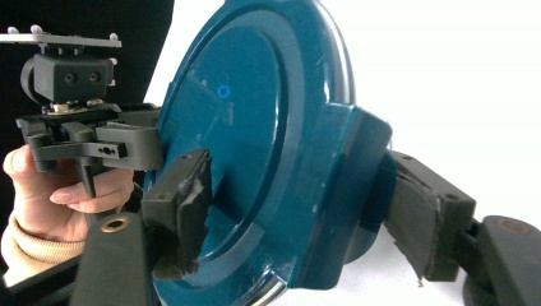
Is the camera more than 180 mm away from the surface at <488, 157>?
No.
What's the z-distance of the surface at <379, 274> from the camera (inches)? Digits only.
4.9
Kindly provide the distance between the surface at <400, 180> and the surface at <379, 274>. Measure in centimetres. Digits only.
6.7
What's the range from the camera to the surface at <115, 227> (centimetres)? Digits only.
6.2
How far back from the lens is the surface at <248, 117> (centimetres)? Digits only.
8.6
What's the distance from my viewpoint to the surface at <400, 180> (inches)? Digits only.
3.0
